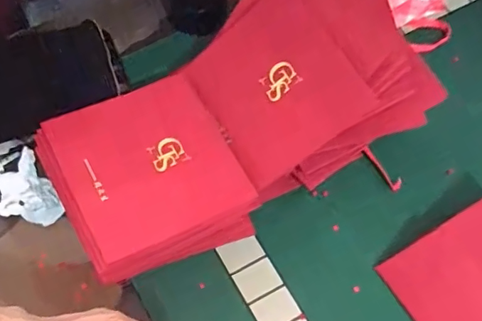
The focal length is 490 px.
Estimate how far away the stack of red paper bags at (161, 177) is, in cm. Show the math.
Edges: (66, 214), (234, 153)
Real size ≈ 16.2 cm
Apparent size = sqrt((234 - 66)^2 + (214 - 153)^2) = 179 px
Distance from the camera = focal length * real size / apparent size = 490 * 16.2 / 179 = 44.3 cm
